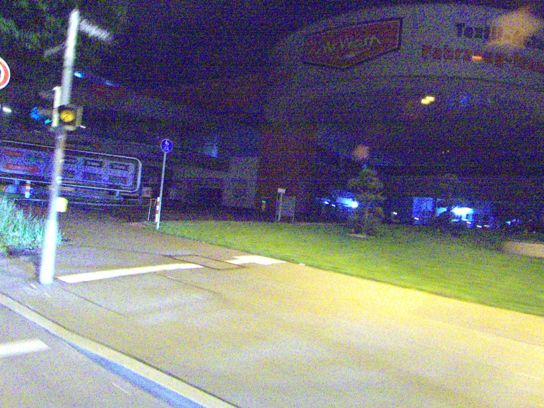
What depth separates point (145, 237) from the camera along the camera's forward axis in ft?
37.9

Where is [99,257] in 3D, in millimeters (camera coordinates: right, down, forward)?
(-3332, 996, 7984)

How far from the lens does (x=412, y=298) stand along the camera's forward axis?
7121mm

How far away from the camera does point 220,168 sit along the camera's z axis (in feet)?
180

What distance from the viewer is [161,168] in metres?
60.9

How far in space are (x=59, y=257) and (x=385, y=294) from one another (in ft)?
19.8

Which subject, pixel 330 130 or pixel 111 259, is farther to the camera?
pixel 330 130

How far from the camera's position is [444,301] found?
7.21m

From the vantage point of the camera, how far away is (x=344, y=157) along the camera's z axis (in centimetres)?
6232

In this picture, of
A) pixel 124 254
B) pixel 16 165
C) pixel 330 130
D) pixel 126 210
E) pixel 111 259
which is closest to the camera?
pixel 111 259

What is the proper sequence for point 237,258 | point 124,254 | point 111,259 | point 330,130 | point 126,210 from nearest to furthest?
point 111,259 < point 124,254 < point 237,258 < point 126,210 < point 330,130

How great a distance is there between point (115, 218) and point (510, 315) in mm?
14316

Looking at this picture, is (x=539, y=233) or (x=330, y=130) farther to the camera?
(x=330, y=130)

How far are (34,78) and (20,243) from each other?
6783 millimetres

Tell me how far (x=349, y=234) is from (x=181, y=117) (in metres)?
39.8

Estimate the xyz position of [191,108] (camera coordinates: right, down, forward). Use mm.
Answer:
(-9979, -11427, 51022)

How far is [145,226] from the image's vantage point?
562 inches

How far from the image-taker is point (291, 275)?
8.15 meters

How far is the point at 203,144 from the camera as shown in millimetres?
67160

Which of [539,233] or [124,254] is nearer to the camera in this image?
[124,254]

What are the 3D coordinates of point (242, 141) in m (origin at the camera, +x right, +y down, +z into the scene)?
(-4.15, -8.62, 58.27)

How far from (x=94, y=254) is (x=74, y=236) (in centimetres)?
244

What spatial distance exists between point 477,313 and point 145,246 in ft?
23.6
